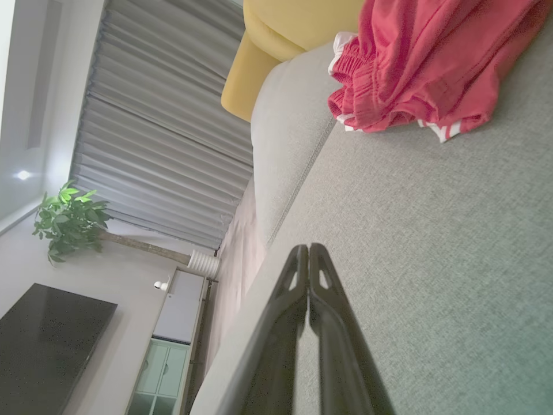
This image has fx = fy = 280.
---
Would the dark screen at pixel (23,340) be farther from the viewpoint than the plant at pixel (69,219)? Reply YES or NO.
NO.
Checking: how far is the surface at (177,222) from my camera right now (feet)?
~13.5 ft.
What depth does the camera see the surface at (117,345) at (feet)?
~8.1 ft.
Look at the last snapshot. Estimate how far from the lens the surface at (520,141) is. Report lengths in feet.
~0.4 ft.
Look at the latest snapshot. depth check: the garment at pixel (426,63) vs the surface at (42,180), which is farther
The surface at (42,180).
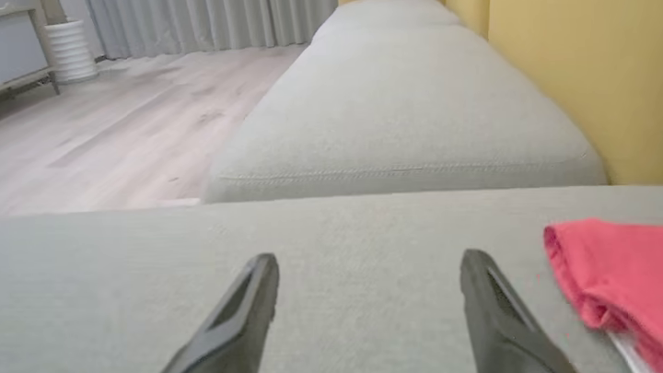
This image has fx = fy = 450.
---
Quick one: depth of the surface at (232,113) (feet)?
~6.8 ft.
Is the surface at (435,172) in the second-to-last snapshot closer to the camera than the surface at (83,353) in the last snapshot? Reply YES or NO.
YES.
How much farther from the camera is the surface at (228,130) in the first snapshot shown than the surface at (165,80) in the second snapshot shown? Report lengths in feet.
2.4 ft.
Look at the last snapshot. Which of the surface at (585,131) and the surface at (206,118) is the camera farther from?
The surface at (206,118).
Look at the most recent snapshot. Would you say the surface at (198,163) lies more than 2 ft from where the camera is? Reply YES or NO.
YES.
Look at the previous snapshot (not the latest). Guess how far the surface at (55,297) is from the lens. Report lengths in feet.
~8.4 ft.
